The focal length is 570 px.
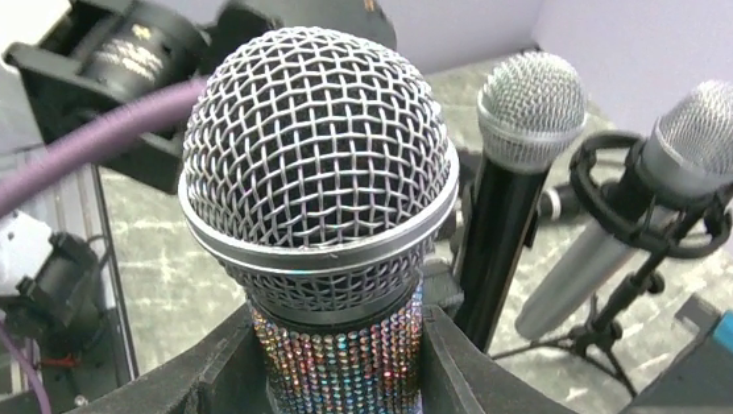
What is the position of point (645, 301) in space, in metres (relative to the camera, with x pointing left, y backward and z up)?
(-0.326, -0.660, -0.110)

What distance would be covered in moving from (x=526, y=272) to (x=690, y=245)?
0.371m

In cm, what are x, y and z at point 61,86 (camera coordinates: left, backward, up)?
(13.0, -24.5, 5.1)

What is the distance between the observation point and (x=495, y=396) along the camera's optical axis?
8.4cm

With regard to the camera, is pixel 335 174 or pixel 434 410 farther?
pixel 434 410

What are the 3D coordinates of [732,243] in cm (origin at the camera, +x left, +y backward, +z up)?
(-45.4, -70.4, -4.5)

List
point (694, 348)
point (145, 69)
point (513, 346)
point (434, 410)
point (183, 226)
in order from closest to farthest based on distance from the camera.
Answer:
point (434, 410), point (145, 69), point (694, 348), point (513, 346), point (183, 226)

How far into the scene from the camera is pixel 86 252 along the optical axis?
0.520m

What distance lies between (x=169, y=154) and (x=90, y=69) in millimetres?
48

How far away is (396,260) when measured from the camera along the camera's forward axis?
0.093m

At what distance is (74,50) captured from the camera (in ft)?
0.874

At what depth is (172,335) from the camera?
1.989 feet

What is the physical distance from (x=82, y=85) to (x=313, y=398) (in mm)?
187

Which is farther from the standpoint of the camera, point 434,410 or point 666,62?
point 666,62

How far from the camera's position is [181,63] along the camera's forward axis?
0.877ft

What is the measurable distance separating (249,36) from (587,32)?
770 mm

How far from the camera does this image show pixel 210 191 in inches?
3.50

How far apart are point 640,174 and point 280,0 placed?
21.7 cm

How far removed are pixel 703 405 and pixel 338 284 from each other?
0.332 m

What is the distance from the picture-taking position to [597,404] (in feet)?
1.905

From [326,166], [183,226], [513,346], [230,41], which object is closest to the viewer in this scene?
[326,166]

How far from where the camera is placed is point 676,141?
0.298 meters

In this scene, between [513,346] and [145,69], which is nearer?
[145,69]
